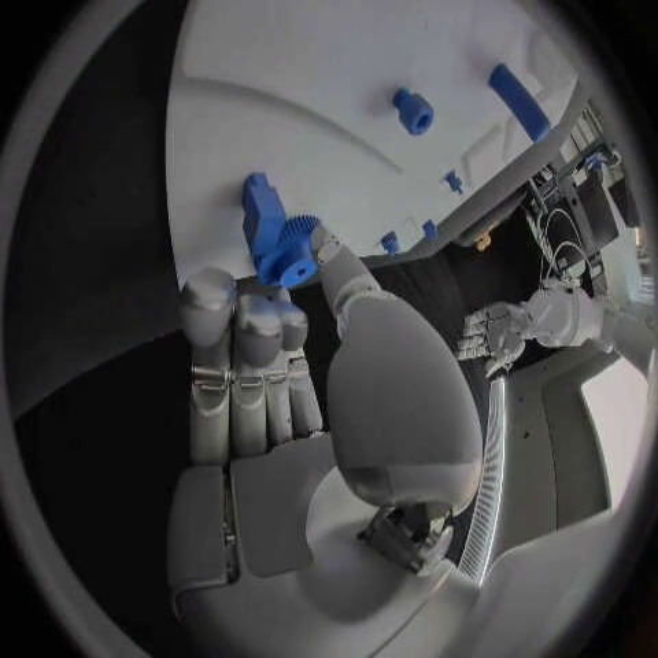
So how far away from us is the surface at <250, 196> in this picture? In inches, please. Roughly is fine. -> 3
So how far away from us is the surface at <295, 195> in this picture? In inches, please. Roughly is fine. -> 4
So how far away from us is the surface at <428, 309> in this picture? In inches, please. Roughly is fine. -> 54
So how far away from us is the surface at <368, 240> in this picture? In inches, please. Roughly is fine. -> 8
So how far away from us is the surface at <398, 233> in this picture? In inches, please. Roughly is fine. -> 9
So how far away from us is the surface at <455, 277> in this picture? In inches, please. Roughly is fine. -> 86
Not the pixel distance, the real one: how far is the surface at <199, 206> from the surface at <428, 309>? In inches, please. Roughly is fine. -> 63
